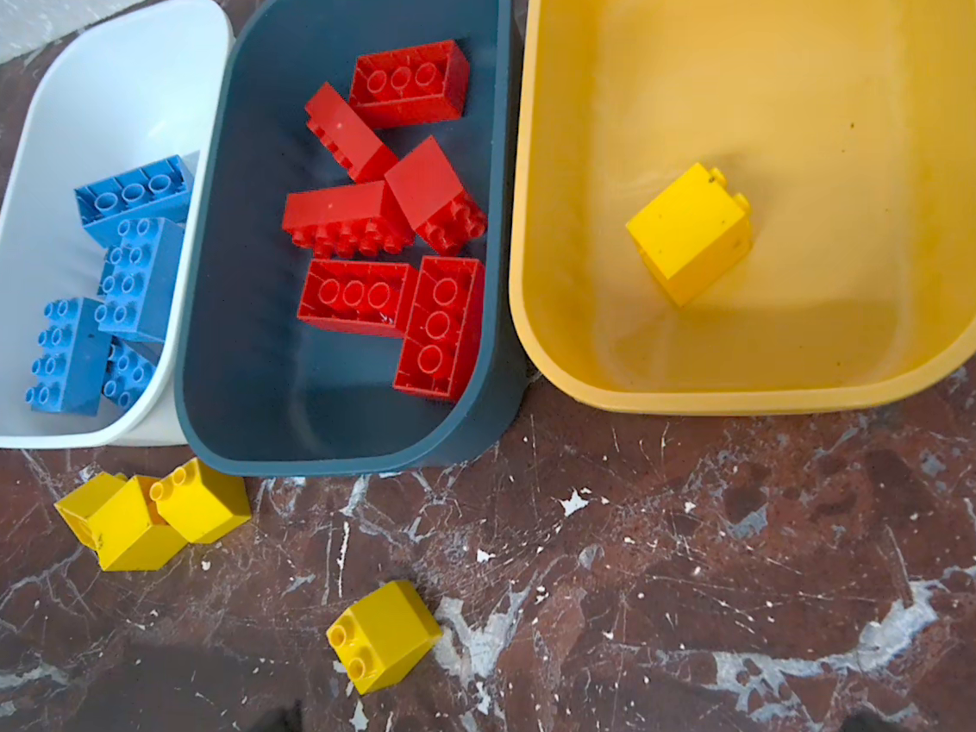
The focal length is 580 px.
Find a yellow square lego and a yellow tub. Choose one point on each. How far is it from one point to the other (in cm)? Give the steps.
Yellow square lego: pixel (199, 499), depth ≈ 30.6 cm
Yellow tub: pixel (763, 32), depth ≈ 28.0 cm
Offset in the image plane ≈ 35.9 cm
Depth offset = 30.6 - 28.0 = 2.6 cm
Distance = √(offset in the image plane² + depth offset²) = √(35.9² + 2.6²) = 36.0 cm
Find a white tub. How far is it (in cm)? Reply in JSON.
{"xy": [125, 101], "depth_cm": 39.0}
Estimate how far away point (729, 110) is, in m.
0.278
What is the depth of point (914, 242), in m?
0.236
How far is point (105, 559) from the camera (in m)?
0.310
